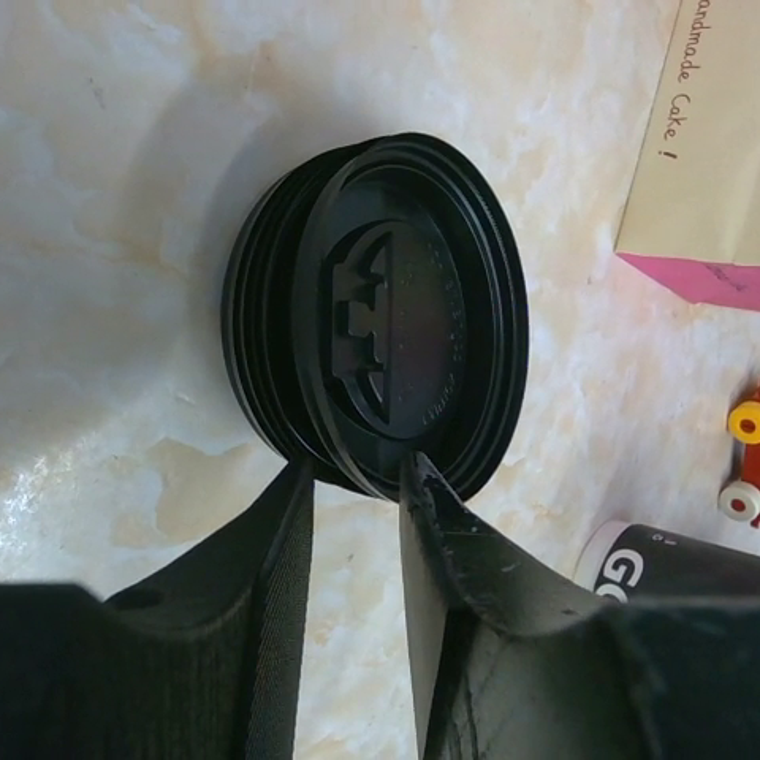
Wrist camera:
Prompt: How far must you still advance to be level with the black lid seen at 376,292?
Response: 0.044 meters

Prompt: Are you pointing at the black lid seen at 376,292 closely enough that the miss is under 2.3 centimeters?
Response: yes

